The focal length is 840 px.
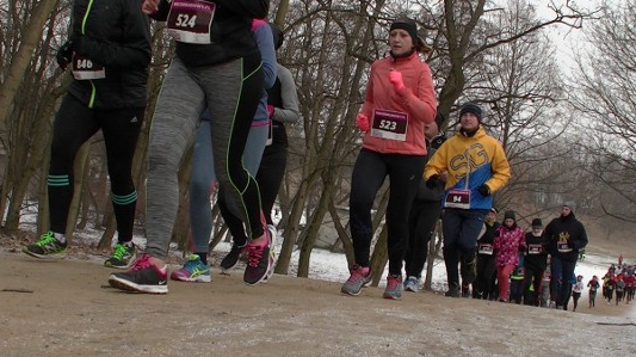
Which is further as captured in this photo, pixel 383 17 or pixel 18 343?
pixel 383 17

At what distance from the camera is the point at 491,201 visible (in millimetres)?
8523

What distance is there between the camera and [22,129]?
2043 cm

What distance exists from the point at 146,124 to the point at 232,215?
1705cm

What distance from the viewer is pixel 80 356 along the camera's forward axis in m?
2.63

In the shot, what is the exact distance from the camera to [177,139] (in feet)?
14.4

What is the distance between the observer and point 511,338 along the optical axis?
3870 millimetres

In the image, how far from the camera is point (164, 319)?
11.2 feet

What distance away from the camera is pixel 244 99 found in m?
4.52

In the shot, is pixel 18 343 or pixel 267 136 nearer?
pixel 18 343

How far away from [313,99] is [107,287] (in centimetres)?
1790

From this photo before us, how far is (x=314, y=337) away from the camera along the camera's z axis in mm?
3278

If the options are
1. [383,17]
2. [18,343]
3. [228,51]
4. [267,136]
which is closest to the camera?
[18,343]

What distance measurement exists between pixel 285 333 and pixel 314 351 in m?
0.35

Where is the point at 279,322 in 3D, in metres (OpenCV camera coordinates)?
(-0.16, 0.62, 3.62)

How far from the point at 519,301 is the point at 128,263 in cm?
1253

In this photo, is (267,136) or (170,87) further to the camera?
(267,136)

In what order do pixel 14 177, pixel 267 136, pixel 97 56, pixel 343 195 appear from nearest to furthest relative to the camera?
pixel 97 56 < pixel 267 136 < pixel 14 177 < pixel 343 195

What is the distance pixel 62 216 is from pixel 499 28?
1969 cm

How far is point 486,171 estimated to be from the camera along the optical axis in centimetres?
848

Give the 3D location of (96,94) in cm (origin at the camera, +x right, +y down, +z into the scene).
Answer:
(-145, -55, 550)

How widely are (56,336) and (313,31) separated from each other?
19168 mm

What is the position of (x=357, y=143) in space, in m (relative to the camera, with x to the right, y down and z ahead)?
(1.17, -1.03, 25.01)
